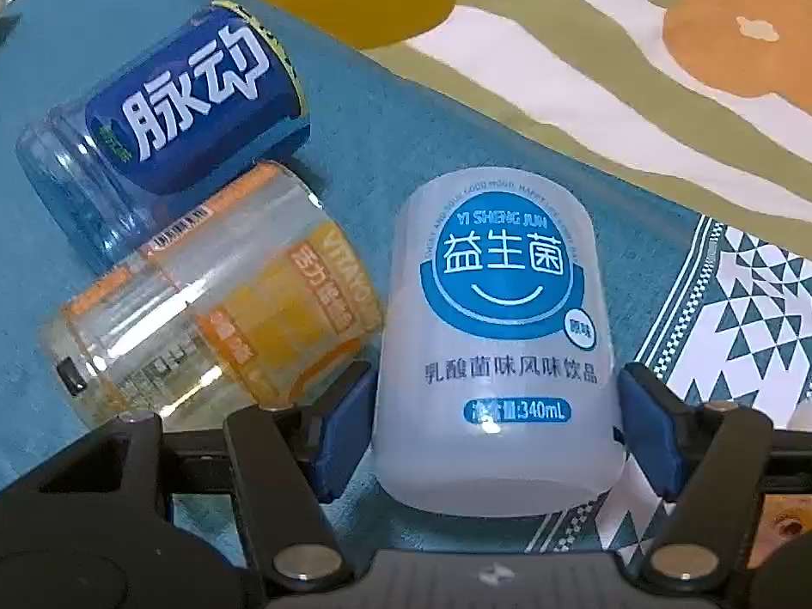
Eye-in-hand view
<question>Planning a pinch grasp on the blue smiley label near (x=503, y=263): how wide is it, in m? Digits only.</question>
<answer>0.036</answer>
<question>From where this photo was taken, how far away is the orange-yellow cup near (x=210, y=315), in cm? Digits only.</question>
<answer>13.4</answer>
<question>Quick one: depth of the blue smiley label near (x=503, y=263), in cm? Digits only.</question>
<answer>14.4</answer>
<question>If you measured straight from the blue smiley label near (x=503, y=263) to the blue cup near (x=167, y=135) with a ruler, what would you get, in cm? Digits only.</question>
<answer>10.3</answer>
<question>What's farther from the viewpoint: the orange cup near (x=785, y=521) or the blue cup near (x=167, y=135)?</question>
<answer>blue cup</answer>
